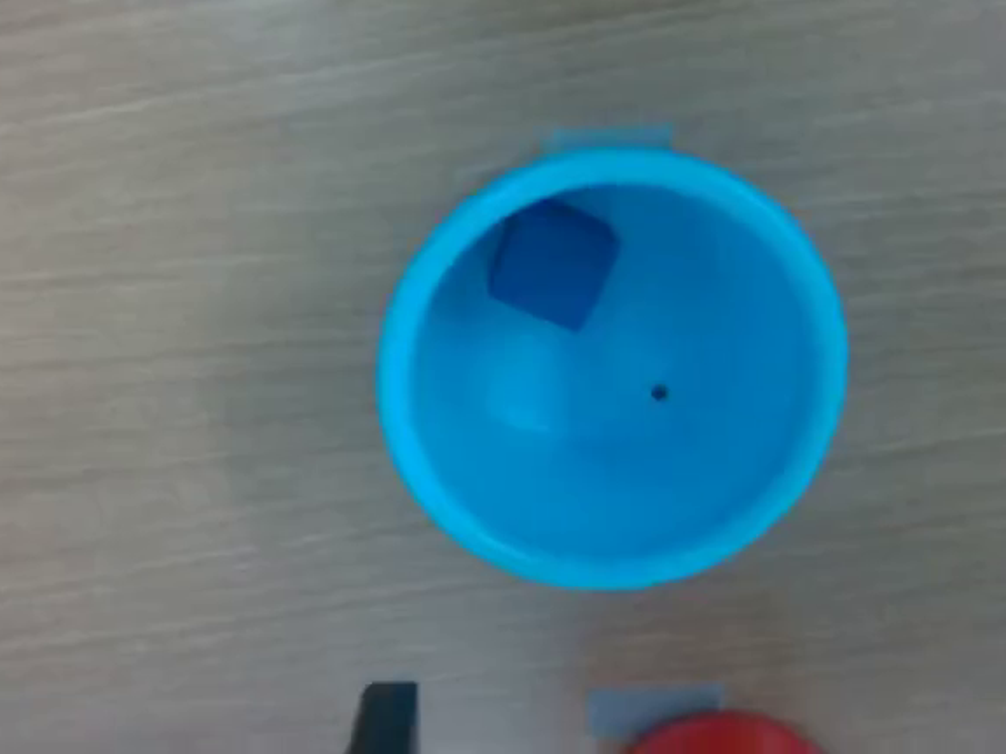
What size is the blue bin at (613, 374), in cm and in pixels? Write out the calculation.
True span ≈ 10.0 cm
Edge pixels: (376, 367), (846, 367)
Apparent span = 846 - 376 = 470 px
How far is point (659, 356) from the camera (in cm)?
29.9
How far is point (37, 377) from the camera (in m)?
0.305
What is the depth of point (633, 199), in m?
0.281
